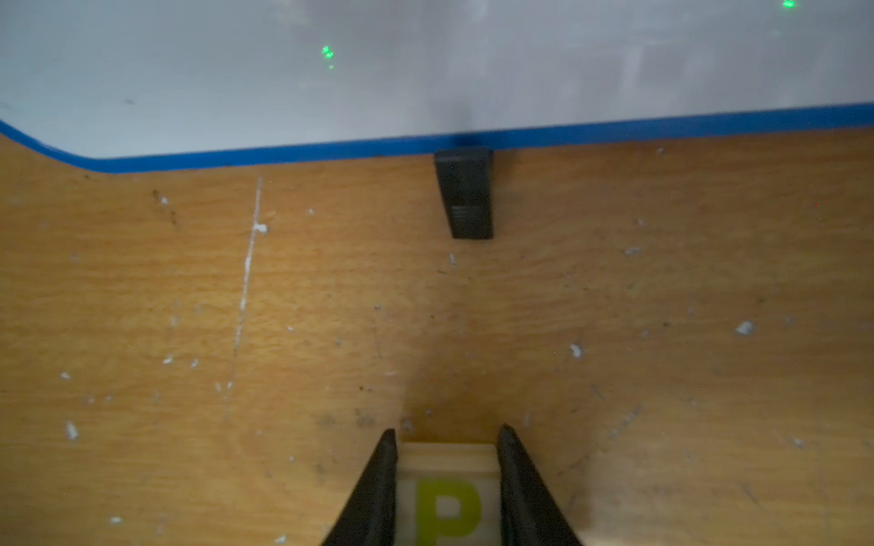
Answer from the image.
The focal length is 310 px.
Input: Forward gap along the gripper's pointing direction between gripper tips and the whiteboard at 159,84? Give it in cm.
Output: Roughly 4.1 centimeters.
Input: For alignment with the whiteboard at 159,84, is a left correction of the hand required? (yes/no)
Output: Yes.
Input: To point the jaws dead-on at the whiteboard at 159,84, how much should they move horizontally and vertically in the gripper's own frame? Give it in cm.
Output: Left by 8.3 centimeters / up by 9.4 centimeters.
